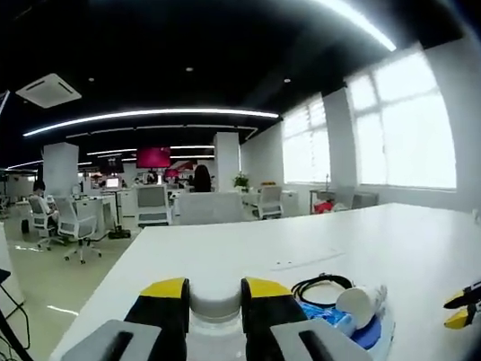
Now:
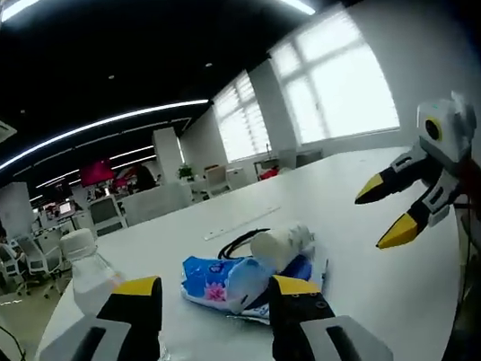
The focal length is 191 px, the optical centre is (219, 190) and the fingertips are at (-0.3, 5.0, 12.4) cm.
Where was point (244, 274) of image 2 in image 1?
[341, 328]
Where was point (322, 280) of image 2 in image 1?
[390, 342]
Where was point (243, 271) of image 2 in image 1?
[342, 326]
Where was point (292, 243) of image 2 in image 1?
[376, 303]
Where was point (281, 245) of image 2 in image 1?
[370, 304]
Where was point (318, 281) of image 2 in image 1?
[386, 342]
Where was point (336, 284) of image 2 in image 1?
[397, 347]
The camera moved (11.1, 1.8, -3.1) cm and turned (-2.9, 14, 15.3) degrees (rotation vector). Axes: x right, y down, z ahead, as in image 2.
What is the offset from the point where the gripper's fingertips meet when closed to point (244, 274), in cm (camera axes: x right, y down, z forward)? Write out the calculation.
Match in image 1: (341, 328)
Lens distortion: too large to triangulate
Depth ≈ 21.7 cm
Right of the camera ≈ 3.1 cm
Down from the camera ≈ 10.3 cm
Offset = (right, down, depth) − fingertips = (3.1, 10.3, 21.7) − (-0.3, 5.0, 12.4) = (3.4, 5.3, 9.3) cm
Between the fingers? no
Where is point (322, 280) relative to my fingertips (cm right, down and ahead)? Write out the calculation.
Match in image 1: (390, 342)
Lens distortion: too large to triangulate
Depth ≈ 20.4 cm
Right of the camera ≈ 13.6 cm
Down from the camera ≈ 11.9 cm
Offset = (right, down, depth) − fingertips = (13.6, 11.9, 20.4) − (-0.3, 5.0, 12.4) = (13.9, 6.9, 8.0) cm
Between the fingers? no
